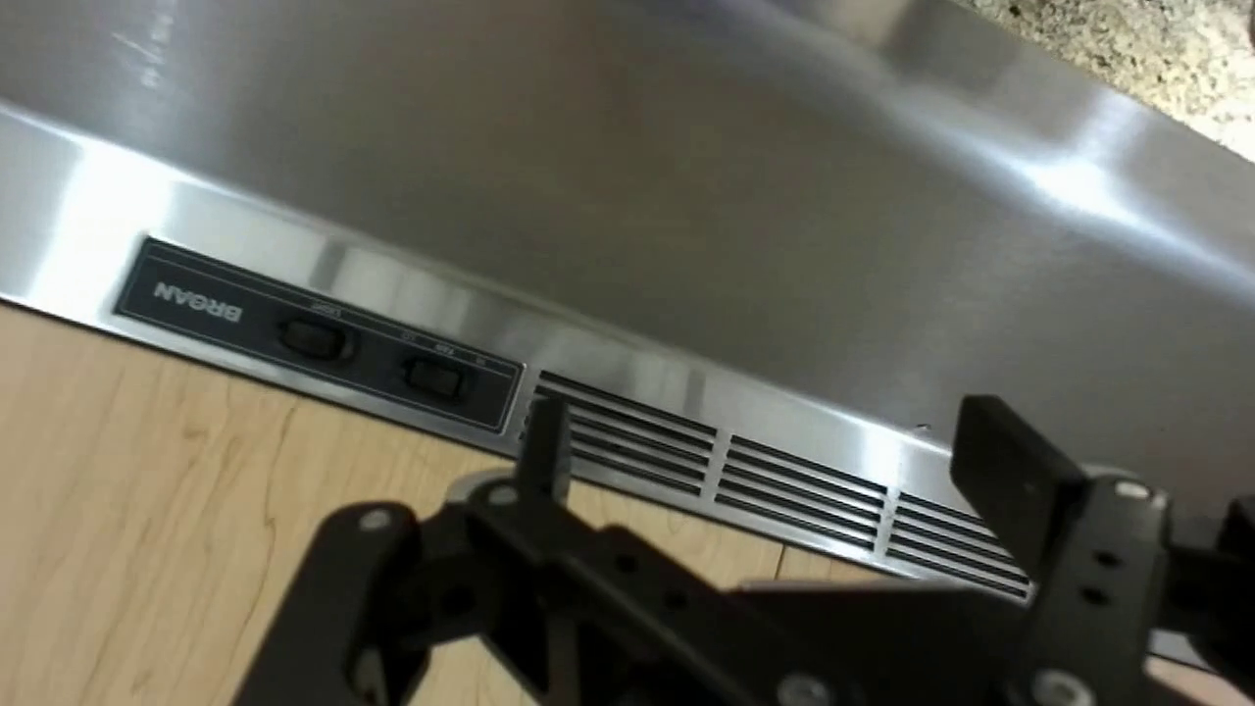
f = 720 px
Please work out how wide the dark control panel is. In m, please. Answer: 0.031 m
Report the depth value at the light switch seen at (313, 340). In m, please. Answer: 0.276 m
